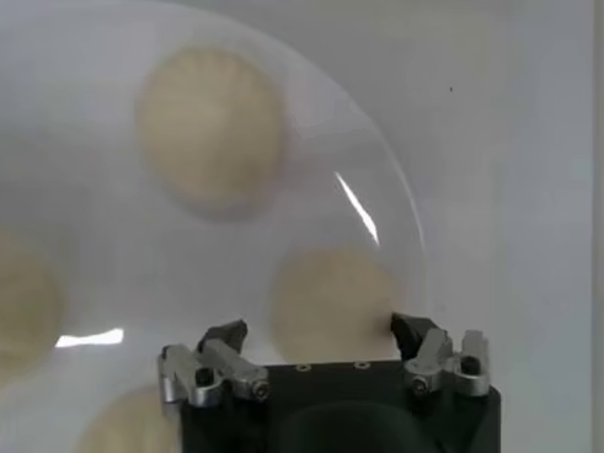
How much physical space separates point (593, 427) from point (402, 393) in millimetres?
281

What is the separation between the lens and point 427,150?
29.1 centimetres

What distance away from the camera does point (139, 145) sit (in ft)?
0.738

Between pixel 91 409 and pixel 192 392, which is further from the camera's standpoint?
pixel 91 409

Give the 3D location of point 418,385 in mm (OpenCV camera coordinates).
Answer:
(43, 58, 148)

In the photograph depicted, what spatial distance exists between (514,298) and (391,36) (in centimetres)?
21.2

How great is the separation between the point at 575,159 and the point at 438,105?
5.18 inches

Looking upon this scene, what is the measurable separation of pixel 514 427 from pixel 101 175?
1.073 ft

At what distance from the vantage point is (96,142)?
0.714 feet

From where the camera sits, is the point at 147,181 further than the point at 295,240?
No

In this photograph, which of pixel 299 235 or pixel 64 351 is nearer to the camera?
pixel 64 351

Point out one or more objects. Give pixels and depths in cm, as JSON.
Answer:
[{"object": "bun", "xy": [333, 302], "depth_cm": 25.7}]

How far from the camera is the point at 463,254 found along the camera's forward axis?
293 millimetres

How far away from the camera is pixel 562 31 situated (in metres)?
0.336

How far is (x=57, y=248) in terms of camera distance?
8.34 inches

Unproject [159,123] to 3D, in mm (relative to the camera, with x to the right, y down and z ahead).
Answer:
(-80, -57, 227)

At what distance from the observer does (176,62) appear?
8.85 inches

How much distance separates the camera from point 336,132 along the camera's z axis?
254mm
